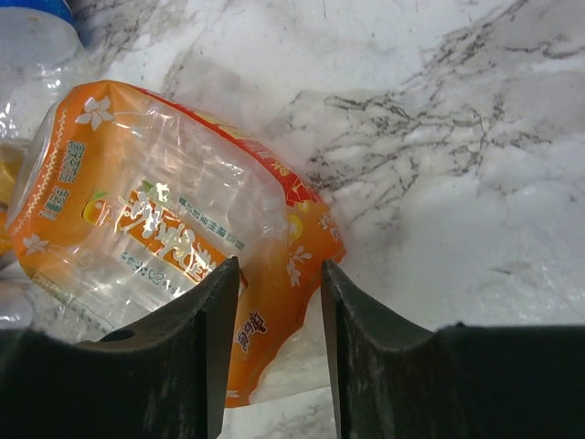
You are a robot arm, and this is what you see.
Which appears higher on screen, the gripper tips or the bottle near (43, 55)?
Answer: The bottle near (43, 55)
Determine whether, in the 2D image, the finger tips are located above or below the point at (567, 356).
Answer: Above
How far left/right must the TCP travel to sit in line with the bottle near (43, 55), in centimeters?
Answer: Left: 12.4 centimetres
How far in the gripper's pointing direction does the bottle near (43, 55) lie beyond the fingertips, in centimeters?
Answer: 10.3 centimetres
